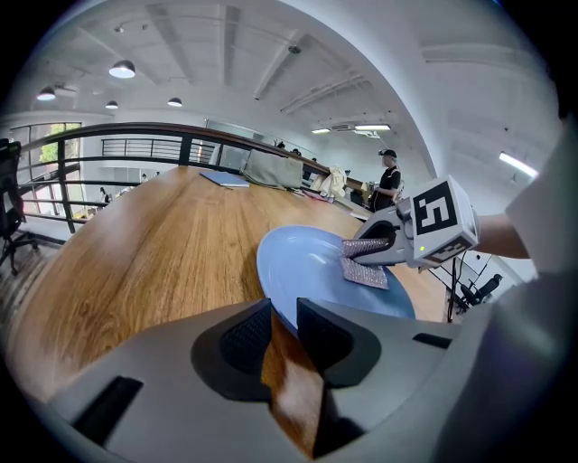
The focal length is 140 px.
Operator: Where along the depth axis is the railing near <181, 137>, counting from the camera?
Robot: approximately 0.602 meters
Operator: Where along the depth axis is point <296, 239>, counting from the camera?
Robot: approximately 0.240 meters
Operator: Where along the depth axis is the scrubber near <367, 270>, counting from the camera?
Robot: approximately 0.213 meters
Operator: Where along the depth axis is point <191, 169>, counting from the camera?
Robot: approximately 0.569 meters
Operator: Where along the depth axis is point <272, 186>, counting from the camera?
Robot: approximately 0.698 meters
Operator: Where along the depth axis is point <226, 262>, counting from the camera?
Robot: approximately 0.167 meters
